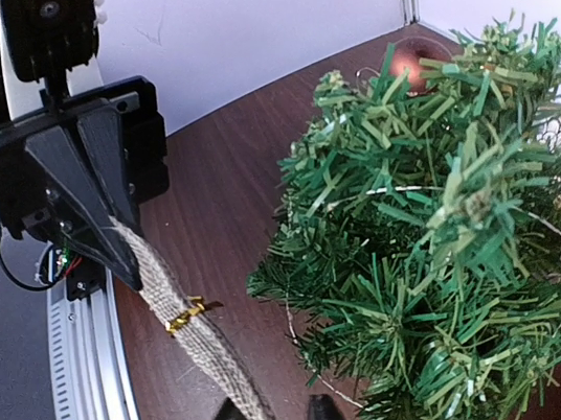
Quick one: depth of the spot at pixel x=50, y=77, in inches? 5 in
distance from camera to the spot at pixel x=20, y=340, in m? 0.42 m
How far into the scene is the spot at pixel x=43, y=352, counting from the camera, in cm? 39 cm
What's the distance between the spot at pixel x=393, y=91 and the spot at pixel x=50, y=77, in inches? 5 in
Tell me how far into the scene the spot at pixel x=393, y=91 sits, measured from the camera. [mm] 92 mm
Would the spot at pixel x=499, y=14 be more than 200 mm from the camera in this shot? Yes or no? Yes
